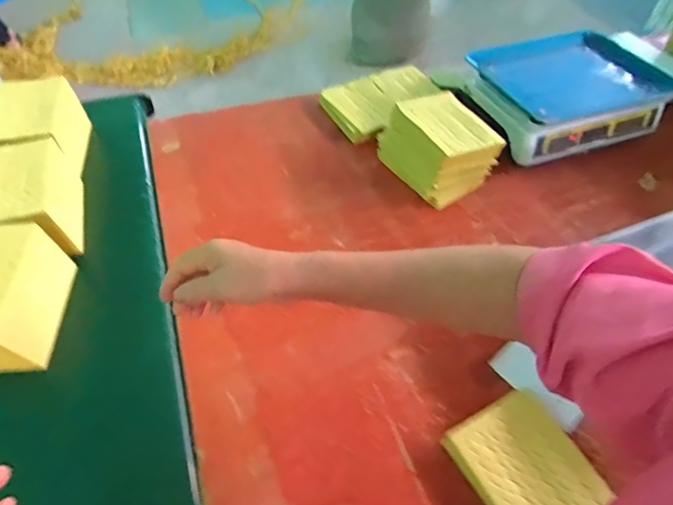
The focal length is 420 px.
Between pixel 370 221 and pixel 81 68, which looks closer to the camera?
pixel 370 221

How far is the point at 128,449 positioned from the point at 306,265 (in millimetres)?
369

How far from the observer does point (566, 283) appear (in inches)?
13.14

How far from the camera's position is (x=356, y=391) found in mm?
535

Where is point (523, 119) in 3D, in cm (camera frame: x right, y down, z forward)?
(32.1, -23.1, 75.5)

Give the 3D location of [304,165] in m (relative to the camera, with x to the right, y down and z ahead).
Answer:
(-0.060, -0.161, 0.777)

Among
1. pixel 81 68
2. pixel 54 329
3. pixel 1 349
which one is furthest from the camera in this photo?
pixel 81 68

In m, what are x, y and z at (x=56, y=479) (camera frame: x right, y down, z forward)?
(-0.318, 0.258, 0.456)

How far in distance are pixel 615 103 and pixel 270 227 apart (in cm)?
70.0

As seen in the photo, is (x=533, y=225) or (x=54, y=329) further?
(x=533, y=225)

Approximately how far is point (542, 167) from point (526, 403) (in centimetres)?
43.9

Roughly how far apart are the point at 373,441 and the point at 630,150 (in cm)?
75.9

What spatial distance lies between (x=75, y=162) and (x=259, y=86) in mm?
1644

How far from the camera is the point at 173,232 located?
66.6 centimetres

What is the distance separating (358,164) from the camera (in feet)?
2.593

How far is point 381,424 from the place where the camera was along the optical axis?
0.513 metres

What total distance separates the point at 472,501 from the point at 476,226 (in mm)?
405

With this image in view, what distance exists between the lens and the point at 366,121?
0.823 metres

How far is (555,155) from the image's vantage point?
0.796m

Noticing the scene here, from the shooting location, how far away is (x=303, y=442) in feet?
1.612

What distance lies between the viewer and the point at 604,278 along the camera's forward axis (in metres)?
0.333

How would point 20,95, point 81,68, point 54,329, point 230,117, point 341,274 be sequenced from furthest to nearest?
point 81,68 → point 230,117 → point 20,95 → point 54,329 → point 341,274
